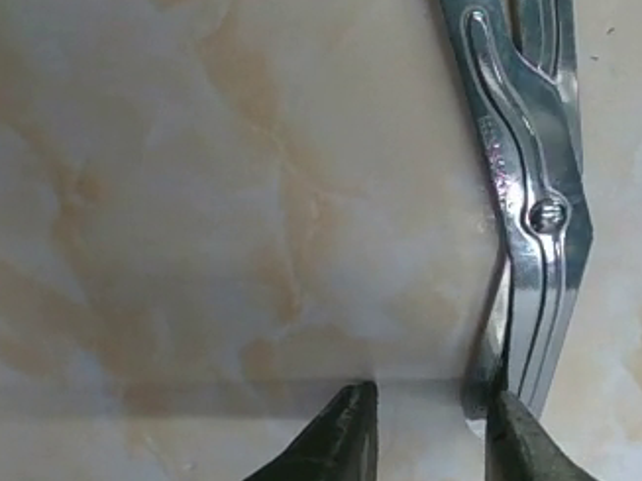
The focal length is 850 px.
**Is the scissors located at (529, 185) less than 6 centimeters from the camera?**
no

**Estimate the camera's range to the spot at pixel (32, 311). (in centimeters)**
13.9 centimeters

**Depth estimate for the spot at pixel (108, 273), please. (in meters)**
0.136 meters

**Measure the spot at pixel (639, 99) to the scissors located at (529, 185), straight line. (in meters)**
0.021 meters

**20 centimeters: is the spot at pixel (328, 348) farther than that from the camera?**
no

